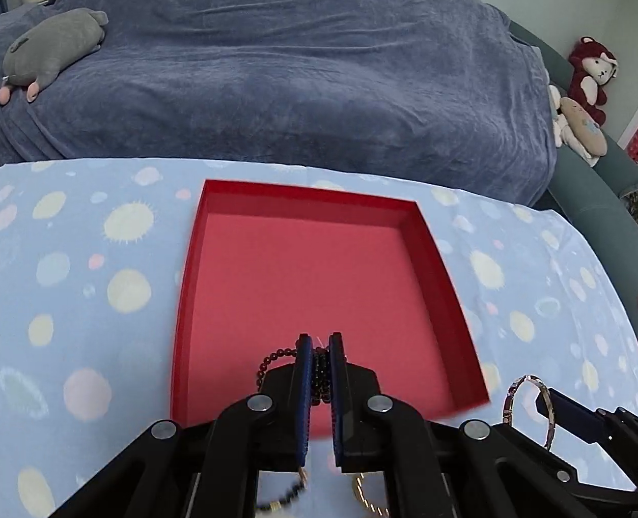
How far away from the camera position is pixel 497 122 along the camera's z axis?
94.1cm

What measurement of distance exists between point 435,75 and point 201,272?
3.733 feet

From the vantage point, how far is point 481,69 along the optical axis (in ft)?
3.323

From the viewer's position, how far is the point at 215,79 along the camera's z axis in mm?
684

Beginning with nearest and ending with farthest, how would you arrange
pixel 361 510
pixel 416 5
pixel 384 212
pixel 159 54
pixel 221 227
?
pixel 361 510 → pixel 221 227 → pixel 384 212 → pixel 159 54 → pixel 416 5

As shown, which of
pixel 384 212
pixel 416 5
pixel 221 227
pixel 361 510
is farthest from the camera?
pixel 416 5

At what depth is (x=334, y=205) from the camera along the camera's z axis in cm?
34.6

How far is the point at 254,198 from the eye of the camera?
32.3 cm

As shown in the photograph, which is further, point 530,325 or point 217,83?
point 217,83

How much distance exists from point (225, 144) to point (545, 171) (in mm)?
1171

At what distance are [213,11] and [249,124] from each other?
0.564 m

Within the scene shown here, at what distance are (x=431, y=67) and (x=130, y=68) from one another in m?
1.030

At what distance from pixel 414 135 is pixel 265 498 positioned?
0.901m

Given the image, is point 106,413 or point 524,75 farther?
point 524,75

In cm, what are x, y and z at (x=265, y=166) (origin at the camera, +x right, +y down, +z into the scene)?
(-7.4, -12.8, 41.3)

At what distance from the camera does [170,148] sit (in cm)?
72.1

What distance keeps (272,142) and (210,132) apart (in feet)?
0.535

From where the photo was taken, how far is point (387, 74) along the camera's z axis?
3.085 ft

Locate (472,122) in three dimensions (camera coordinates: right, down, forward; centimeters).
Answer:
(51.0, -45.5, 88.2)

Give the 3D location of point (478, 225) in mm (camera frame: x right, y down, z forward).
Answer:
(249, -53, 444)

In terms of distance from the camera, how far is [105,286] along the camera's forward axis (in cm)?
25.0

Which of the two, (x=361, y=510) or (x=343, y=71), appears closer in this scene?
(x=361, y=510)

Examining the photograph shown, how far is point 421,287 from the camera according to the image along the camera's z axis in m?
0.331
